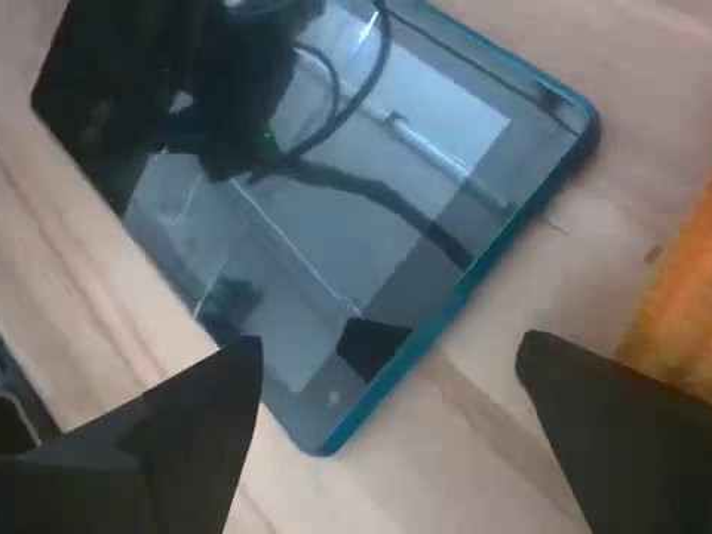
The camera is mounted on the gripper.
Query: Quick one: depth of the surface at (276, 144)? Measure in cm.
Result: 14.1
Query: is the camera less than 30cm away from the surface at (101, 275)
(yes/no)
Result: yes
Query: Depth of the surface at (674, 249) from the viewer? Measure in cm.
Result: 9.0
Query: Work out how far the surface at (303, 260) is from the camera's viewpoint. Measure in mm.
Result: 136
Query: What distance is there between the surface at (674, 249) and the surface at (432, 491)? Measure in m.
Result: 0.078
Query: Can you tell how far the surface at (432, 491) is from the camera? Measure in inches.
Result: 4.7
